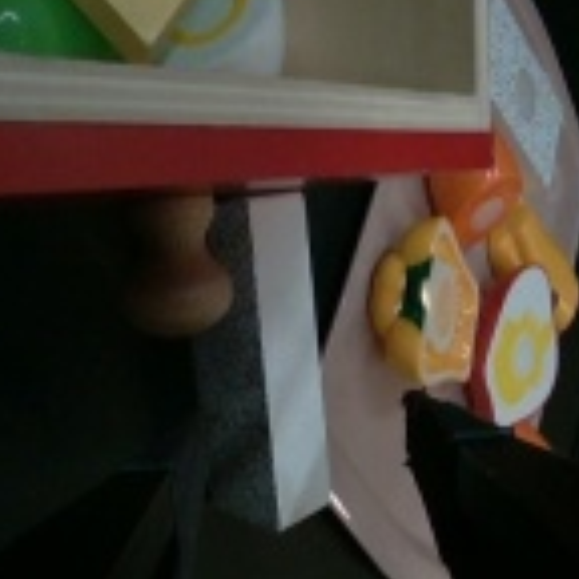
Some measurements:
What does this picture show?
It is a dim close-up of a wooden drawer or box with a red face above a wooden knob, beside a pale tray holding colourful toy food pieces.
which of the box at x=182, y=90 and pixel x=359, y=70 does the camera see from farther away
pixel x=359, y=70
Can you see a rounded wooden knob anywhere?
Yes, a rounded wooden knob is visible on the left side.
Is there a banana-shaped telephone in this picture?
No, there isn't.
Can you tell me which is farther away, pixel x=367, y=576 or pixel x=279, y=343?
pixel x=367, y=576
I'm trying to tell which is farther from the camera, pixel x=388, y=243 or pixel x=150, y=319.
pixel x=388, y=243
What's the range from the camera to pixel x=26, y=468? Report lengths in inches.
around 6.3 inches
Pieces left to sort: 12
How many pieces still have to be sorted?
There are 12 pieces left to sort.
